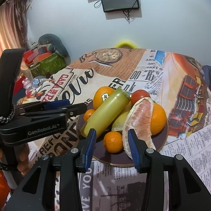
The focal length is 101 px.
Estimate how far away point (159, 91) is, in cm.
25.6
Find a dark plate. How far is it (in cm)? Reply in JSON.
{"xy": [163, 139], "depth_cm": 16.0}
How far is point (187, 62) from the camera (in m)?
0.310
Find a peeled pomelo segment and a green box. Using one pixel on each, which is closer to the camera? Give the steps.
Peeled pomelo segment: pixel (138, 122), depth ≈ 14.4 cm
Green box: pixel (50, 64), depth ≈ 115.5 cm
Comparison: 14.4 < 115.5
Answer: peeled pomelo segment
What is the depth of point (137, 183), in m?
0.127
